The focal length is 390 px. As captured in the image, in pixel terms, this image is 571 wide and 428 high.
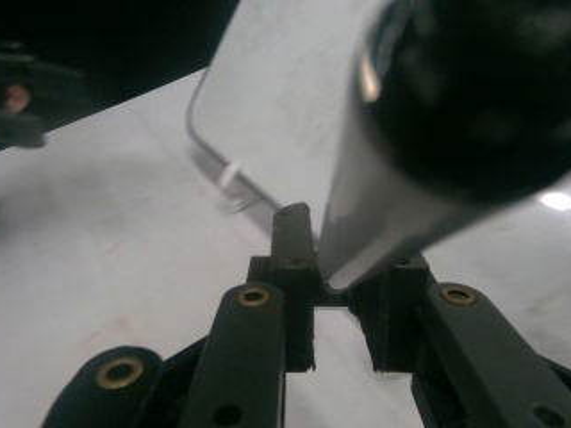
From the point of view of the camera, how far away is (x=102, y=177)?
386 millimetres

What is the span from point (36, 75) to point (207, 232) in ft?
0.65

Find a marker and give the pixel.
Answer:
[455,132]

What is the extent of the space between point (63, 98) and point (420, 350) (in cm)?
36.7

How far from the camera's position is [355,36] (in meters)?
0.23

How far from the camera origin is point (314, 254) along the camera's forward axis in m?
0.09

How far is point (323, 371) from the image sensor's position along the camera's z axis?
192 mm

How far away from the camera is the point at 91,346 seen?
23.8 cm

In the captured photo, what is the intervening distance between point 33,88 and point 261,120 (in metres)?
0.20

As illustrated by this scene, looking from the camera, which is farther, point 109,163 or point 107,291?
point 109,163

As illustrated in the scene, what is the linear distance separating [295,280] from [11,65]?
343mm

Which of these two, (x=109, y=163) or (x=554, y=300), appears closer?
(x=554, y=300)

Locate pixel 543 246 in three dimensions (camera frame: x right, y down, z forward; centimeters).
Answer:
(9.5, 1.2, 13.9)

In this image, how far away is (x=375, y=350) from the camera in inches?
3.21

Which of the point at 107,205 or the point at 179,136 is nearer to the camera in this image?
the point at 107,205

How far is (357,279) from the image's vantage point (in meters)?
0.09

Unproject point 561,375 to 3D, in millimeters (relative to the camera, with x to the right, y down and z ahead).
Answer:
(45, 26, 61)

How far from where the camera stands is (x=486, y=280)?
0.15 m
